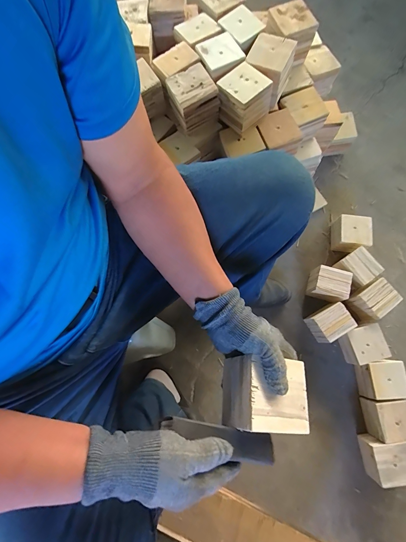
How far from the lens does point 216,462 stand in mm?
310

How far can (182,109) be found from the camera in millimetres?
606

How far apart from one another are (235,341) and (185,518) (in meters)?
0.49

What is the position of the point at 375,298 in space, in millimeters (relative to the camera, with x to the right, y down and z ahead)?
(491, 78, 767)

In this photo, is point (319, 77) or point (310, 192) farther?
point (319, 77)

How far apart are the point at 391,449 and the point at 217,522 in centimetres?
45.8

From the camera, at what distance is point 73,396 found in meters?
0.39

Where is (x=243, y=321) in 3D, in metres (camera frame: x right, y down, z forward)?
(0.055, 0.069, 0.365)

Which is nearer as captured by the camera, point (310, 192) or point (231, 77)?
point (310, 192)

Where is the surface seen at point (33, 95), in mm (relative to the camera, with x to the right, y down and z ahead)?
(-113, -117, 179)

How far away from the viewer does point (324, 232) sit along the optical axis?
909mm

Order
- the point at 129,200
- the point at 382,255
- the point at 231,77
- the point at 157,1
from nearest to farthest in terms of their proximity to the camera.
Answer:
the point at 129,200 < the point at 231,77 < the point at 157,1 < the point at 382,255

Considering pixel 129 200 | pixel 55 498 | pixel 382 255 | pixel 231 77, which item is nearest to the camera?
pixel 55 498

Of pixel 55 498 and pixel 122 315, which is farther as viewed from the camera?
pixel 122 315

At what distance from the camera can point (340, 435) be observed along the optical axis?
2.448ft

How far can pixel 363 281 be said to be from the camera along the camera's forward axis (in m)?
0.77

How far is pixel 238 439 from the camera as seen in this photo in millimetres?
342

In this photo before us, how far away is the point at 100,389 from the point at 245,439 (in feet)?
0.75

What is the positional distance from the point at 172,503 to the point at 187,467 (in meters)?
0.04

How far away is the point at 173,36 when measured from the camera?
68.7 centimetres

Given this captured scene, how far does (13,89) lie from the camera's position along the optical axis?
16.9cm

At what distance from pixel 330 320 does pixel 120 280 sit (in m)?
0.60

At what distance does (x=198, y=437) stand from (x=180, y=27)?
85.7cm
